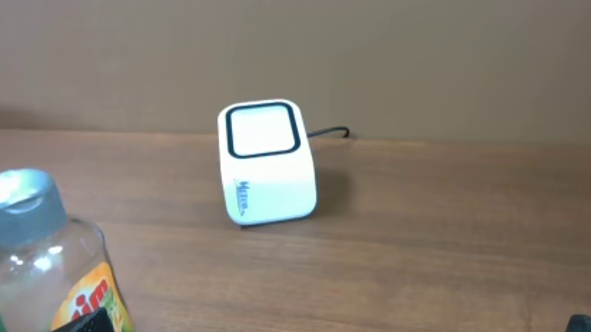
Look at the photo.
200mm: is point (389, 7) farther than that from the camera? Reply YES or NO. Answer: YES
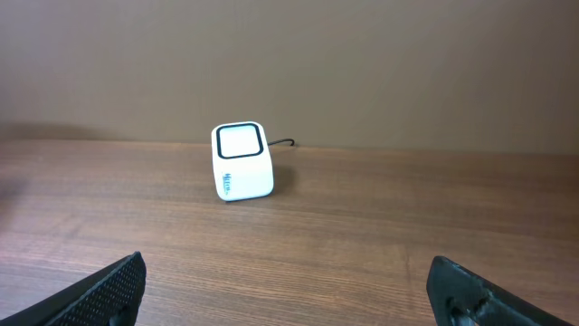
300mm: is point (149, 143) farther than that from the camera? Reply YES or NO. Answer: YES
